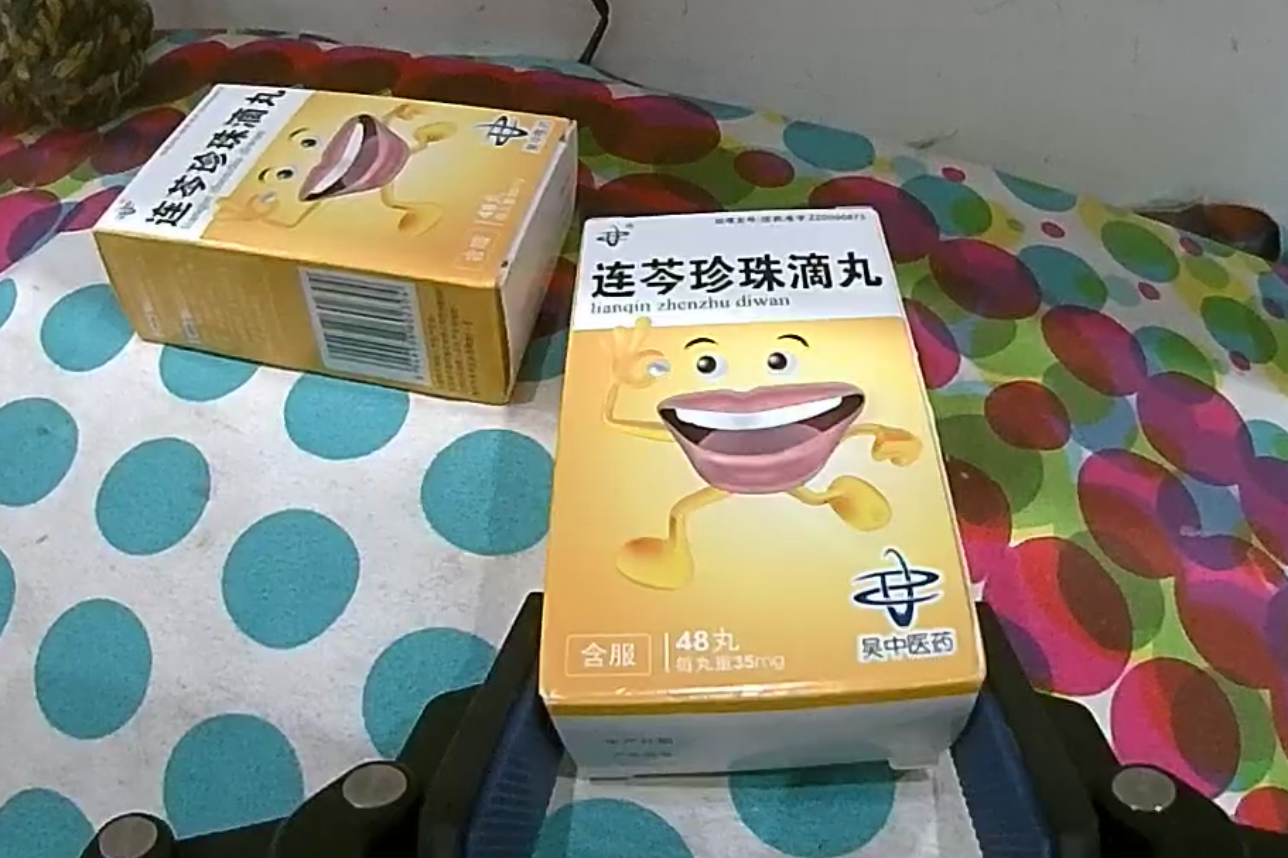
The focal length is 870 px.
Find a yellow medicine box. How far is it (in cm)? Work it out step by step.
Location: (757, 566)
Endpoints: (553, 497), (946, 485)
Apparent size = sqrt((946 - 553)^2 + (497 - 485)^2) = 393 px
Real size: about 5.0 cm
Distance from the camera = focal length * real size / apparent size = 870 * 5.0 / 393 = 11.1 cm
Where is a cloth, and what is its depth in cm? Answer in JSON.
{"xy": [19, 573], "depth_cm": 10.9}
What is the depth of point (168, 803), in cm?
9.5
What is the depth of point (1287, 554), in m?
0.158
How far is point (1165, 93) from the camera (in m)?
0.207
